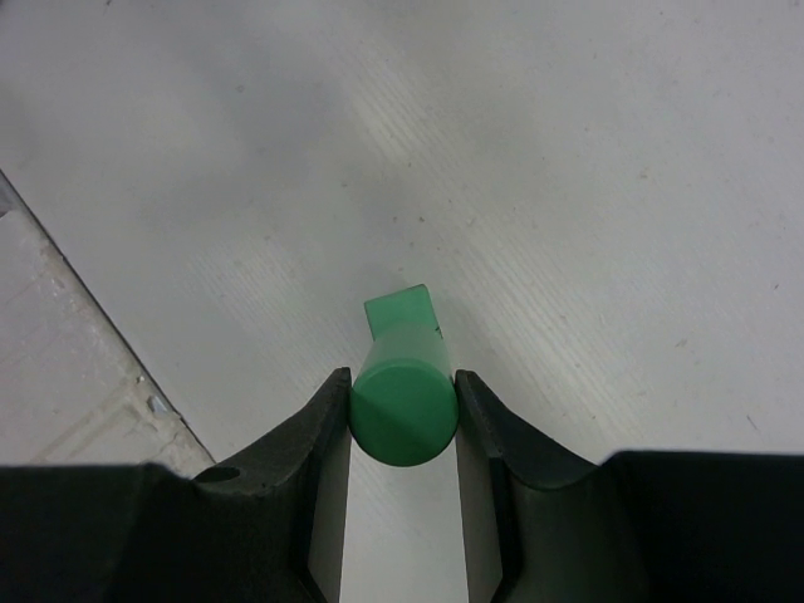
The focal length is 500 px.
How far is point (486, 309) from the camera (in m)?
0.29
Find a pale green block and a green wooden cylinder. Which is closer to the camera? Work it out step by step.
Pale green block: at (400, 309), depth ≈ 21.3 cm
Green wooden cylinder: at (402, 408), depth ≈ 12.7 cm
Depths: 12.7 < 21.3
Closer to the camera: green wooden cylinder
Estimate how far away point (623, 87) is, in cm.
29.1
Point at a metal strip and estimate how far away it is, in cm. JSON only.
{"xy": [77, 403], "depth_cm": 28.8}
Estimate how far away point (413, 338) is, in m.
0.16
